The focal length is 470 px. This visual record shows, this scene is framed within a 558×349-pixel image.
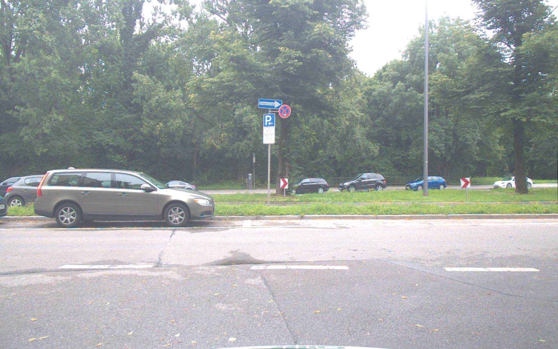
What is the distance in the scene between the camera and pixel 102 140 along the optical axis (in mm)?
47270

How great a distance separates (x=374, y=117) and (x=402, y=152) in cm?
544

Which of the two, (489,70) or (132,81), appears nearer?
(489,70)

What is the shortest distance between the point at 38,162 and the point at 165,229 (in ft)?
123

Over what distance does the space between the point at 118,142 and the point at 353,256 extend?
43105mm

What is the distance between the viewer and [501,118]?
3172 centimetres

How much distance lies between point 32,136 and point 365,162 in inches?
1416

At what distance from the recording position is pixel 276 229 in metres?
12.7

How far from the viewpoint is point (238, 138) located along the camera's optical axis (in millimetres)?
52864

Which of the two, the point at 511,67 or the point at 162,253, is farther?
the point at 511,67

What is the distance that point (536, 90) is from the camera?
29.5 meters

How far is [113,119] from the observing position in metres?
57.5

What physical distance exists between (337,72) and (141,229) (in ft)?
48.5

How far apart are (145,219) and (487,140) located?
53.0 m

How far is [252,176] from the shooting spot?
2101 inches

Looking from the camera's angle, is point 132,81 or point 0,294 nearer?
point 0,294

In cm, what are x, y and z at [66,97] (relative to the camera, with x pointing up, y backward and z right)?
(640, -4269, -1973)

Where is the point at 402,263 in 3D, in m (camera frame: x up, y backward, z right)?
(-1.48, -7.97, 2.02)

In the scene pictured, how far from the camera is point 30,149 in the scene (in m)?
43.5

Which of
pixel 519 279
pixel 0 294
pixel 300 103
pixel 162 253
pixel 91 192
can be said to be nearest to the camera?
pixel 0 294

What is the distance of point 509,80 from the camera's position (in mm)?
30398

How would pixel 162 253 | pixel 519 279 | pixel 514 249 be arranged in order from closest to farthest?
pixel 519 279 < pixel 162 253 < pixel 514 249

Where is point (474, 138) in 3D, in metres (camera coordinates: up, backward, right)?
(3.45, -51.94, 21.15)
